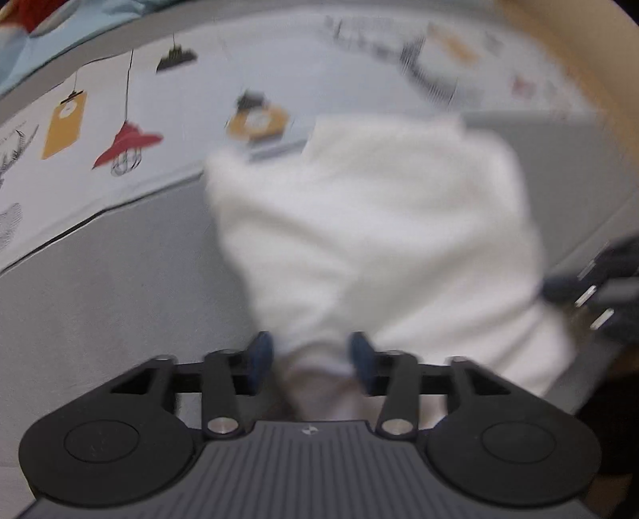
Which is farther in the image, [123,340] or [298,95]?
[298,95]

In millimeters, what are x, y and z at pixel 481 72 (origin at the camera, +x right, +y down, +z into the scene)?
(274, -319, 348)

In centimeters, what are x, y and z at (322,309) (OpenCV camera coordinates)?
(0.5, 2.1, 15.2)

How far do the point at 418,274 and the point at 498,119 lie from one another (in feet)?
1.012

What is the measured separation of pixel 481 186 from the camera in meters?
0.174

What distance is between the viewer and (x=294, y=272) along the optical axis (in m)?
0.157

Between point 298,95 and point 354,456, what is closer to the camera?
point 354,456

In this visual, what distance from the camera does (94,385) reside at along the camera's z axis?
0.166 meters

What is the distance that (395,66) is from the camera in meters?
0.315

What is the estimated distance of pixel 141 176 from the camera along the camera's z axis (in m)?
0.226

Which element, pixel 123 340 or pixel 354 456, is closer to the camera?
pixel 354 456

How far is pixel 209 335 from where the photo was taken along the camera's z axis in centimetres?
19.0

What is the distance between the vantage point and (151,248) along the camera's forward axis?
205 mm

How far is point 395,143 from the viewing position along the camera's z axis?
0.191 metres

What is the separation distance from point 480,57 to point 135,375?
2.052 ft

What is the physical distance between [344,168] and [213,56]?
10.70 inches

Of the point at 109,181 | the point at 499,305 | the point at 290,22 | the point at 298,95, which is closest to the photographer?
the point at 499,305

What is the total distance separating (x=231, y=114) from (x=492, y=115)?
327 millimetres

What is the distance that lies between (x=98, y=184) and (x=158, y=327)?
15.5 cm

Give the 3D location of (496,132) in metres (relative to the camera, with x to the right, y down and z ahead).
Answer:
(0.231, -0.171, 0.293)

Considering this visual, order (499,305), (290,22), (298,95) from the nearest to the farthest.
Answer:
(499,305) → (298,95) → (290,22)

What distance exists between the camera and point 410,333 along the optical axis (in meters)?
0.161

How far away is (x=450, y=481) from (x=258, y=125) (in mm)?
286
